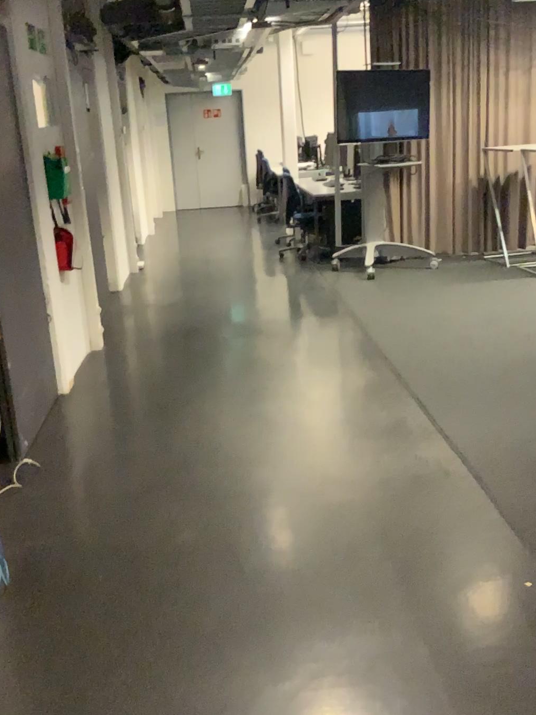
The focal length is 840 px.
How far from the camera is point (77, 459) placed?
3970 millimetres

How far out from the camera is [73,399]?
480 cm

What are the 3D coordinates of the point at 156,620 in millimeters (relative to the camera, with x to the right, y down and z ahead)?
(-353, 833, 2659)

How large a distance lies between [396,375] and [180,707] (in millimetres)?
2966

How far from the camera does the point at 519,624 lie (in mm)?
2519

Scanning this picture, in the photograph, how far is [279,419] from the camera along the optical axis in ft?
14.3

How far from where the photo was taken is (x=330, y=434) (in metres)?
4.10

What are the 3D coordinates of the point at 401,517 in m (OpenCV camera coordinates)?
(0.51, 0.62, 3.23)

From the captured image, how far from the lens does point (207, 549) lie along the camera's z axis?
3.08m

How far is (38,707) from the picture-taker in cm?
229

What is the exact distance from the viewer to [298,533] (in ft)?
10.4

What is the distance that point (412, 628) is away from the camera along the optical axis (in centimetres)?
254

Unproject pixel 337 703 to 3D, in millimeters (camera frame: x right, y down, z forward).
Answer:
(187, 923, 2237)

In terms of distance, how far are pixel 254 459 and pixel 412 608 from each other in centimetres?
137
